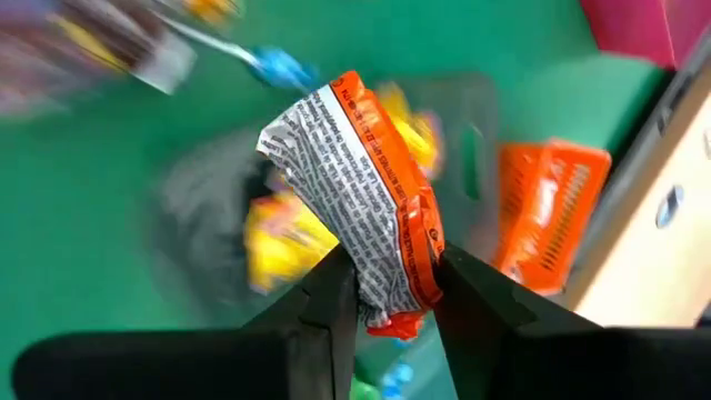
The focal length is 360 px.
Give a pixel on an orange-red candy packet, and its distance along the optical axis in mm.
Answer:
(361, 195), 83 mm

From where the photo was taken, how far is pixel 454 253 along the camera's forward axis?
9.4 cm

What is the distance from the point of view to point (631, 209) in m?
0.52

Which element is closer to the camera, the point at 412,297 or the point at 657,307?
the point at 412,297

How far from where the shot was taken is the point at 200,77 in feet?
0.66

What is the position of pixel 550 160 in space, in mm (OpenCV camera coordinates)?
(192, -37, 352)

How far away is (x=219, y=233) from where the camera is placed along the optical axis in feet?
0.77

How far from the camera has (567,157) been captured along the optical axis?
1.199 feet

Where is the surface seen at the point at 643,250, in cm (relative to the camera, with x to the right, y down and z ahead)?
(46.4, 8.4, 57.4)

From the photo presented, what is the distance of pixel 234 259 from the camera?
24.6 cm

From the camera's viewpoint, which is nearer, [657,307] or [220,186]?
[220,186]

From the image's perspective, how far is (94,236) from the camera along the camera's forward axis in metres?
0.20

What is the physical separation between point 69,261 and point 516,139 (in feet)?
1.21

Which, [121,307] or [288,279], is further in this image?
[288,279]

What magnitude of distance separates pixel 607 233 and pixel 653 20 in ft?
1.05

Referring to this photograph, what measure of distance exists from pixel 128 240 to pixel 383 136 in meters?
0.19

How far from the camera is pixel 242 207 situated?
0.24 metres

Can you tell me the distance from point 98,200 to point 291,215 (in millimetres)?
105
